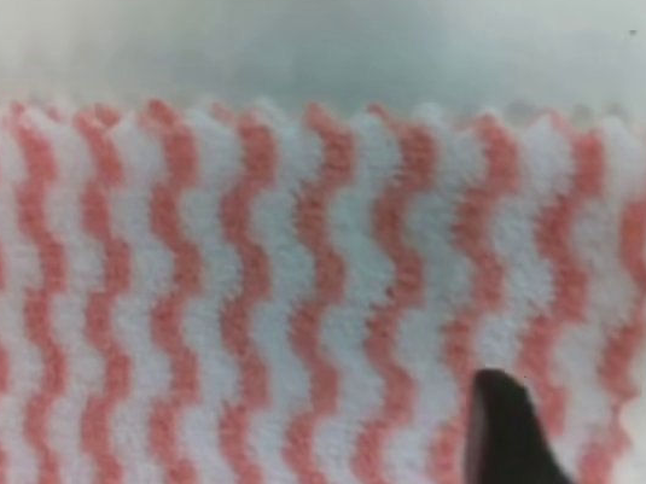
viewer distance to pixel <163, 340> ... 143 millimeters
depth at pixel <68, 159> ... 144 millimeters
pixel <201, 287> camera depth ... 141 millimeters
range pixel <521, 30> to pixel <68, 159> ... 88 millimeters
pixel <521, 30> camera range ... 134 millimeters
true distance pixel <201, 287> to pixel <425, 390> ... 47 millimeters
